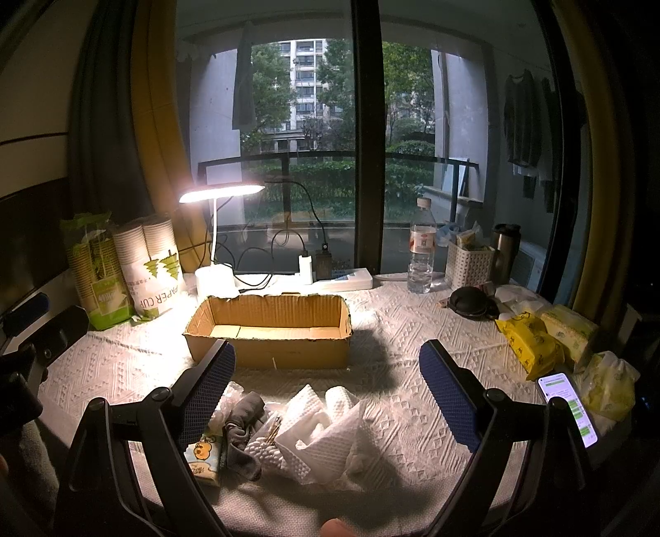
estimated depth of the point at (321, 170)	0.679 meters
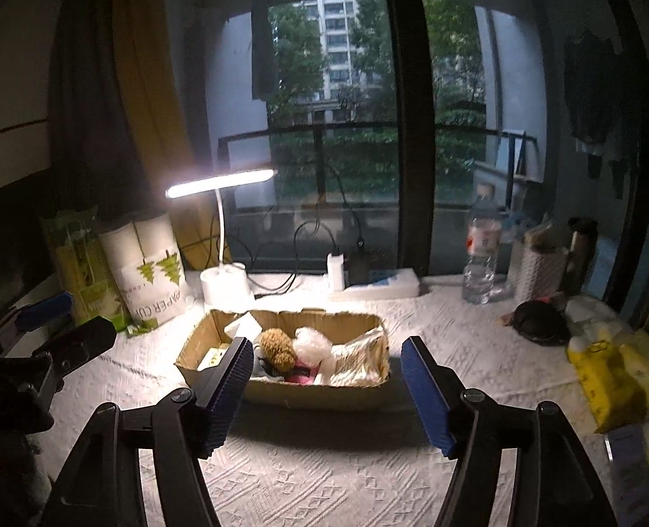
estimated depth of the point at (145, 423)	0.062 meters
